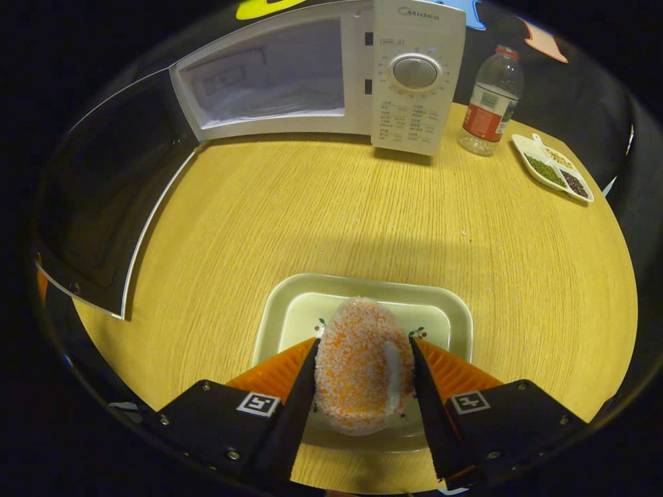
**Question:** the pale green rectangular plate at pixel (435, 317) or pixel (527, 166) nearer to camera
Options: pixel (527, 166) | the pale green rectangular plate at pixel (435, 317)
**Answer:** the pale green rectangular plate at pixel (435, 317)

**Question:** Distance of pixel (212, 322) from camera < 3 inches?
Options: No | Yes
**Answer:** No

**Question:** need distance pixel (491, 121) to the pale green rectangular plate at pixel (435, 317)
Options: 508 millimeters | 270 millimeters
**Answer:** 270 millimeters

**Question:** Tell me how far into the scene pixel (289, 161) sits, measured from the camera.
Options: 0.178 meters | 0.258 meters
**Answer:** 0.258 meters

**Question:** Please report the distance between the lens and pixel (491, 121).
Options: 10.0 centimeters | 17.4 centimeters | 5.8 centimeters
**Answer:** 17.4 centimeters

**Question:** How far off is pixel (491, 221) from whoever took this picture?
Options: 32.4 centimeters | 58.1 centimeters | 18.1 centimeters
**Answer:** 18.1 centimeters

